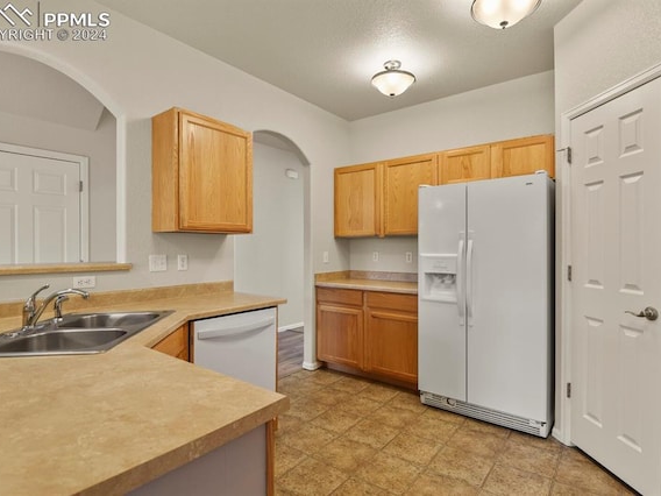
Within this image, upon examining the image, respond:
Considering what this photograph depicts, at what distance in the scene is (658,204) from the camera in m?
1.75

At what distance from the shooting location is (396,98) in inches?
147

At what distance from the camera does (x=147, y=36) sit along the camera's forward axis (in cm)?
254

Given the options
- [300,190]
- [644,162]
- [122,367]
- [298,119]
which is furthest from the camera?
[300,190]

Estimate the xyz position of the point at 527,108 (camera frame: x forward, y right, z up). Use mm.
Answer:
(3202, 1748, 1231)

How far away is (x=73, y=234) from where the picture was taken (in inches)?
143

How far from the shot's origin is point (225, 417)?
31.9 inches

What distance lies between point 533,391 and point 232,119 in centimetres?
308

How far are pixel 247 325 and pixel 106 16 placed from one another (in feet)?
7.04

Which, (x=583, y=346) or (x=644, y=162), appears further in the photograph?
(x=583, y=346)

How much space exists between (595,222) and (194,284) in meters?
2.72

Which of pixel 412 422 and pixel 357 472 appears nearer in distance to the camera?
pixel 357 472

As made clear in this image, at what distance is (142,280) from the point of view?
249cm

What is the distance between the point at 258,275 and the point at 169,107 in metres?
2.97

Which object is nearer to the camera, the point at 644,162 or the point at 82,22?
the point at 644,162

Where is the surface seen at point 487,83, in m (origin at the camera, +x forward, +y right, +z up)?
(3.33, 1.44, 1.51)

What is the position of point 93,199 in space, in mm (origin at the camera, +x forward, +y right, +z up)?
(3759, -2411, 492)

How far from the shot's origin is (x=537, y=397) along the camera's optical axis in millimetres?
2429

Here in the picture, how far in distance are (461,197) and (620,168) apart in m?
0.99

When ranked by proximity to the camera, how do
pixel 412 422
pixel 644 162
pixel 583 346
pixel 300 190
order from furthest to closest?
pixel 300 190 > pixel 412 422 > pixel 583 346 > pixel 644 162

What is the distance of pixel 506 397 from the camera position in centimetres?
255

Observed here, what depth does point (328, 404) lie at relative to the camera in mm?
2993

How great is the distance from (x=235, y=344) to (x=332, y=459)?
911 millimetres
